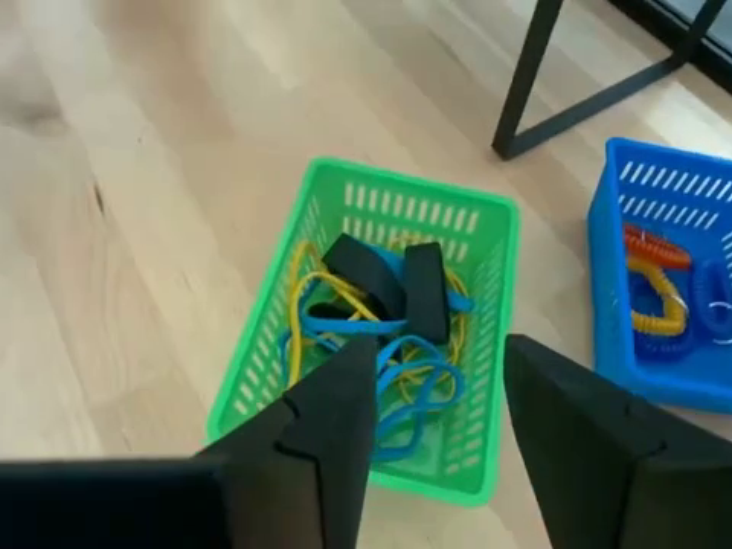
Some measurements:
For alignment with the blue basket @ <715, 290>, would you move the gripper left or right?
[A] right
[B] left
Answer: [A] right
If the end effector travels 11 inches straight along where it's pointed, does it stop short of the blue basket @ <715, 290>?
[A] No
[B] Yes
Answer: [A] No
